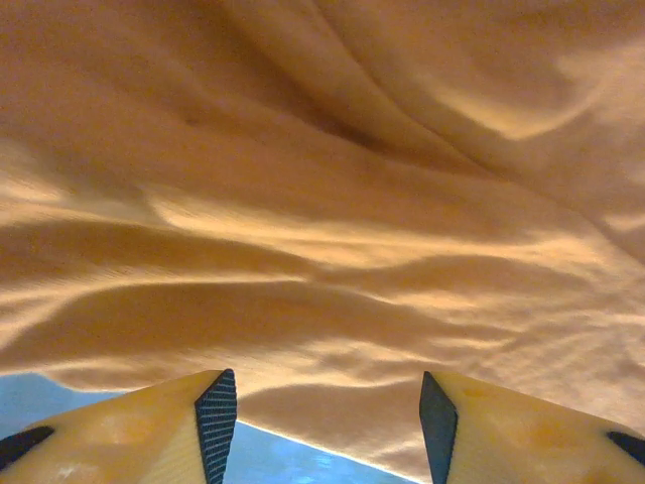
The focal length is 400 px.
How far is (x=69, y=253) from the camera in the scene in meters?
0.094

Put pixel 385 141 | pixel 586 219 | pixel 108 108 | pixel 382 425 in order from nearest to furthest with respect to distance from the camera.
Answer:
pixel 108 108
pixel 385 141
pixel 586 219
pixel 382 425

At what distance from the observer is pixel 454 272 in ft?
0.419

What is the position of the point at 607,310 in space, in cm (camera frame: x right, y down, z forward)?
(11.5, 2.8, 15.9)

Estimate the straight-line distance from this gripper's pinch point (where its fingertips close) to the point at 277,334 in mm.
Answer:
29

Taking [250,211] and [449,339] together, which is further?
[449,339]

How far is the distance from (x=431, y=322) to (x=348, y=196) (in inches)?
2.35

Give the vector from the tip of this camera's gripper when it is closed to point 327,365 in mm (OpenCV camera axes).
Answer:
(0, 11, 37)

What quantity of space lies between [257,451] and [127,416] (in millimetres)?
86

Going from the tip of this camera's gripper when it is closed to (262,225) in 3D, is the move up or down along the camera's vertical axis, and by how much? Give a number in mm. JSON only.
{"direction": "up", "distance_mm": 34}

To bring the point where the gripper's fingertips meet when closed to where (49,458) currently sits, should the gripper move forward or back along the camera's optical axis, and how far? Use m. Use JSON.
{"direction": "back", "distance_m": 0.038}

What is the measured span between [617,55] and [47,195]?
5.80 inches

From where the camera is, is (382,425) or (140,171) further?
(382,425)

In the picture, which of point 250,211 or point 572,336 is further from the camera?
point 572,336

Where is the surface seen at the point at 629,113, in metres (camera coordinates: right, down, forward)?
(0.092, -0.038, 0.117)

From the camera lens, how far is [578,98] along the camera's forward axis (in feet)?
0.362

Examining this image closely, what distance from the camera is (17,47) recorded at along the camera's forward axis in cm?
7.4

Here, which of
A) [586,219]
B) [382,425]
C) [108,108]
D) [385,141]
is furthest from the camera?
[382,425]

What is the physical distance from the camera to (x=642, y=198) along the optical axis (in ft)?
0.443

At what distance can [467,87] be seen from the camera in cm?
10.0

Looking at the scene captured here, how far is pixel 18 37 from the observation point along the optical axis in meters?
0.073

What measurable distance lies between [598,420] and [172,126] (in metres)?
0.099

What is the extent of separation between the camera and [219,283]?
0.110 metres

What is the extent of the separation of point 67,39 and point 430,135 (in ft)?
0.273

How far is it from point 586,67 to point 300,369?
121mm

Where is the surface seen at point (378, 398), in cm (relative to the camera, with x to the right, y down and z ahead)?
(2.1, 5.9, 14.7)

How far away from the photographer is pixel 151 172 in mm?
86
